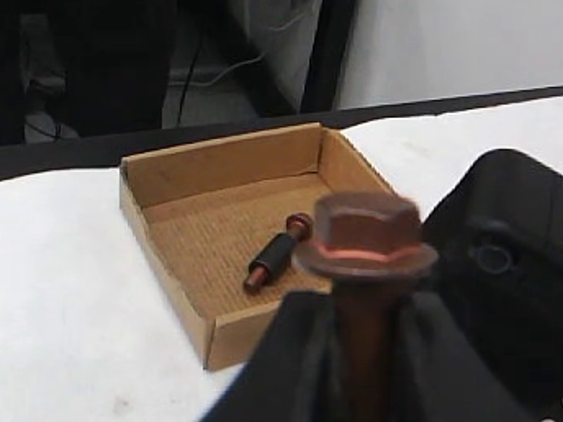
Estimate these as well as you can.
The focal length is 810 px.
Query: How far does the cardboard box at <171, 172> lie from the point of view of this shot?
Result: about 54.8 cm
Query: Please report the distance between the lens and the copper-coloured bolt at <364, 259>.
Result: about 10.9 cm
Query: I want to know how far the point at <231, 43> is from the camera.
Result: about 215.4 cm
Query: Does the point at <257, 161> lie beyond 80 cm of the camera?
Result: no
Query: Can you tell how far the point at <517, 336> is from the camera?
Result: about 23.7 cm
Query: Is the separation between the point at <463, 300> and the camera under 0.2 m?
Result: no
